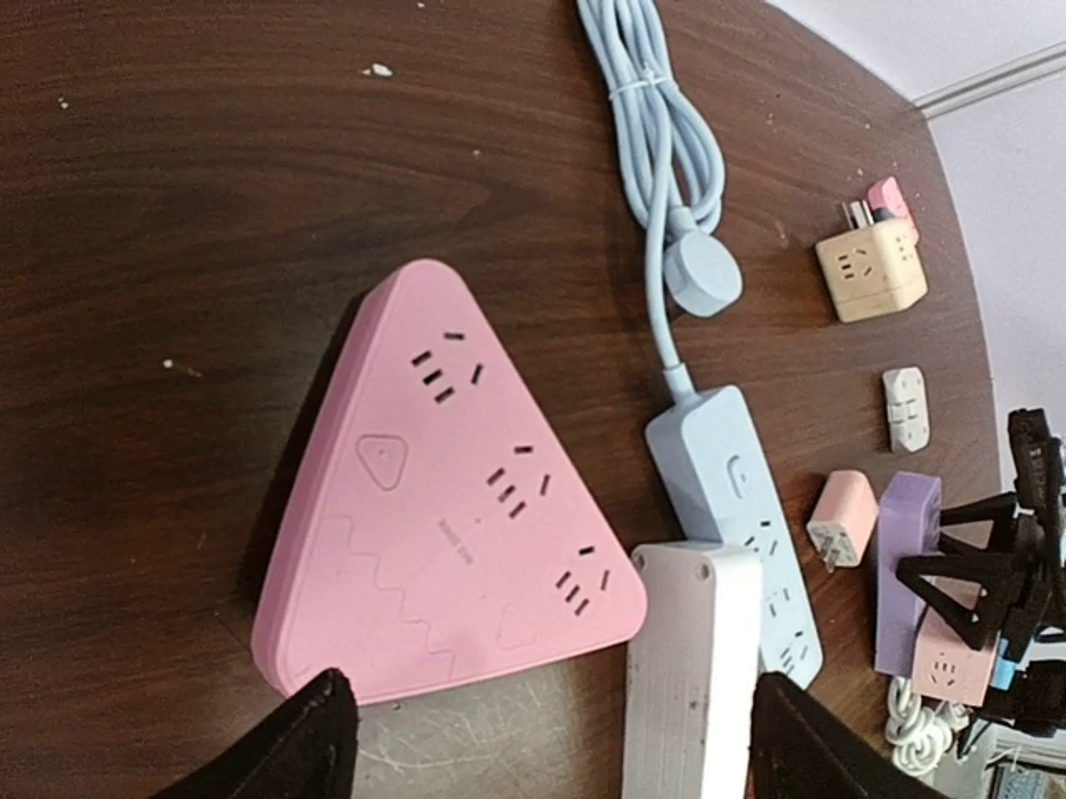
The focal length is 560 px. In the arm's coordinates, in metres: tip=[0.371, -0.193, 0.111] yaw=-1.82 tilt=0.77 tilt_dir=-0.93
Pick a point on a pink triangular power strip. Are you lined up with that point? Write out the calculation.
Pink triangular power strip: pixel (442, 483)
Where the gripper would land, going straight down: (439, 634)
Error right in the picture ≈ 0.003 m
Error up in the picture ≈ 0.042 m
Picture right, in the arm's axes = (cos(yaw), sin(yaw)) = (cos(-1.82), sin(-1.82)) = (-0.247, -0.969)
Picture up, in the arm's axes = (-sin(yaw), cos(yaw)) = (0.969, -0.247)
Move = error right · picture right + error up · picture up = 0.003 · (-0.247, -0.969) + 0.042 · (0.969, -0.247) = (0.040, -0.013) m
Target = tip + move = (0.371, -0.193) + (0.040, -0.013) = (0.411, -0.206) m
Length of the move = √(0.040² + (-0.013)²) = 0.042 m
Lined up (within 0.02 m)? 0.042 ≥ 0.02, so no
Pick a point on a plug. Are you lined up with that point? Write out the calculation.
Plug: pixel (900, 626)
Where the gripper would land, going straight down: (439, 634)
Error right in the picture ≈ 0.335 m
Error up in the picture ≈ -0.060 m
Picture right, in the arm's axes = (cos(yaw), sin(yaw)) = (cos(-1.82), sin(-1.82)) = (-0.247, -0.969)
Picture up, in the arm's axes = (-sin(yaw), cos(yaw)) = (0.969, -0.247)
Move = error right · picture right + error up · picture up = 0.335 · (-0.247, -0.969) + (-0.060) · (0.969, -0.247) = (-0.141, -0.310) m
Target = tip + move = (0.371, -0.193) + (-0.141, -0.310) = (0.230, -0.503) m
Length of the move = √((-0.141)² + (-0.310)²) = 0.341 m
Lined up (within 0.02 m)? 0.341 ≥ 0.02, so no
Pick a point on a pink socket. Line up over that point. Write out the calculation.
Pink socket: pixel (950, 669)
Where the gripper would land, going straight down: (439, 634)
Error right in the picture ≈ 0.340 m
Error up in the picture ≈ -0.089 m
Picture right, in the arm's axes = (cos(yaw), sin(yaw)) = (cos(-1.82), sin(-1.82)) = (-0.247, -0.969)
Picture up, in the arm's axes = (-sin(yaw), cos(yaw)) = (0.969, -0.247)
Move = error right · picture right + error up · picture up = 0.340 · (-0.247, -0.969) + (-0.089) · (0.969, -0.247) = (-0.170, -0.307) m
Target = tip + move = (0.371, -0.193) + (-0.170, -0.307) = (0.201, -0.500) m
Length of the move = √((-0.170)² + (-0.307)²) = 0.351 m
Already lined up (within 0.02 m)? 0.351 ≥ 0.02, so no
